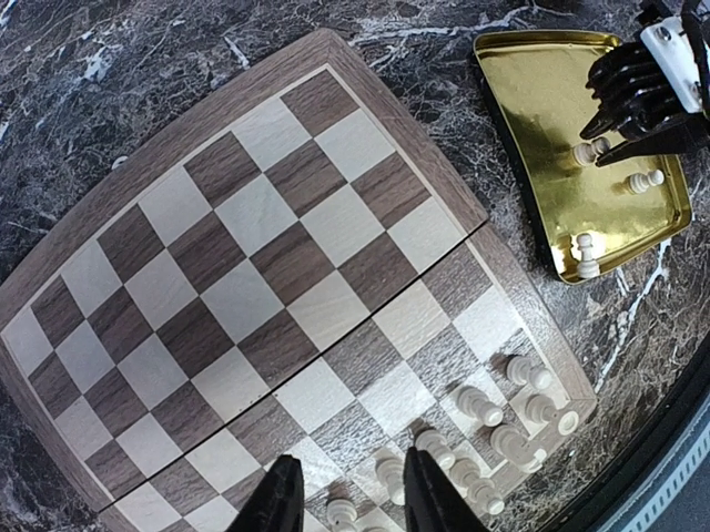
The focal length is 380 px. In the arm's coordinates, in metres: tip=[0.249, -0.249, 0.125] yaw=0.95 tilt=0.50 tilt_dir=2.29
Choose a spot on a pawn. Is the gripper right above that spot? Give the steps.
Pawn: pixel (472, 401)
Going straight down, the gripper lands at: (330, 390)
Gap right in the picture ≈ 0.069 m
Gap up in the picture ≈ -0.009 m
Picture right, in the arm's axes = (cos(yaw), sin(yaw)) = (cos(0.95), sin(0.95)) = (0.582, 0.813)
Picture up, in the arm's axes = (-sin(yaw), cos(yaw)) = (-0.813, 0.582)
Move = gap right * picture right + gap up * picture up = 0.069 * (0.582, 0.813) + (-0.009) * (-0.813, 0.582) = (0.047, 0.051) m
Goal = tip + move = (0.249, -0.249) + (0.047, 0.051) = (0.296, -0.198) m
Length of the move = sqrt(0.047^2 + 0.051^2) = 0.069 m
Lined up (within 0.02 m)? 0.069 >= 0.02, so no
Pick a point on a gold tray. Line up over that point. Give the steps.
Gold tray: pixel (540, 104)
Going straight down, the gripper lands at: (330, 390)
Gap right in the picture ≈ 0.148 m
Gap up in the picture ≈ 0.172 m
Picture right, in the arm's axes = (cos(yaw), sin(yaw)) = (cos(0.95), sin(0.95)) = (0.582, 0.813)
Picture up, in the arm's axes = (-sin(yaw), cos(yaw)) = (-0.813, 0.582)
Move = gap right * picture right + gap up * picture up = 0.148 * (0.582, 0.813) + 0.172 * (-0.813, 0.582) = (-0.054, 0.220) m
Goal = tip + move = (0.249, -0.249) + (-0.054, 0.220) = (0.195, -0.029) m
Length of the move = sqrt((-0.054)^2 + 0.220^2) = 0.227 m
Lined up before the move (within 0.02 m)? 0.227 >= 0.02, so no
